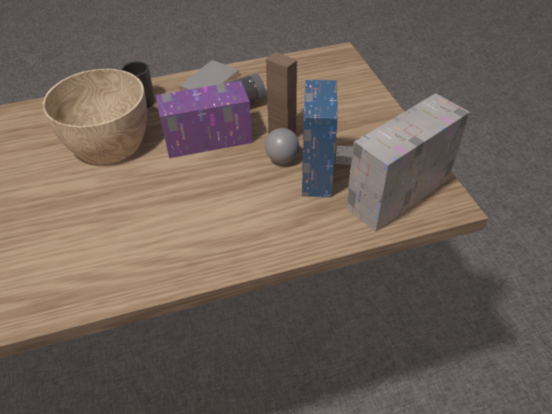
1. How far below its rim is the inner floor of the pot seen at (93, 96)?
92 millimeters.
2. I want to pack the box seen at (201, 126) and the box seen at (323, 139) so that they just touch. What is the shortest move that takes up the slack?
95 millimeters.
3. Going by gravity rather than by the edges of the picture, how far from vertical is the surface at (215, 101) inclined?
90°.
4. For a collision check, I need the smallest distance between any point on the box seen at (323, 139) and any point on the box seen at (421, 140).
31 millimeters.
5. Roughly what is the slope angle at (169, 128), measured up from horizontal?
90°.
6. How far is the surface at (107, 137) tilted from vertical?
5°.
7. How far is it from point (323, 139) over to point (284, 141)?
112 millimeters.
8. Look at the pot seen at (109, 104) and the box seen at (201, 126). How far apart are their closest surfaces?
18 millimeters.
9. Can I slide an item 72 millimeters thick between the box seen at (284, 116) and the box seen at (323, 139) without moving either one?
No.
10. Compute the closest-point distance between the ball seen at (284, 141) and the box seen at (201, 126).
37 millimeters.
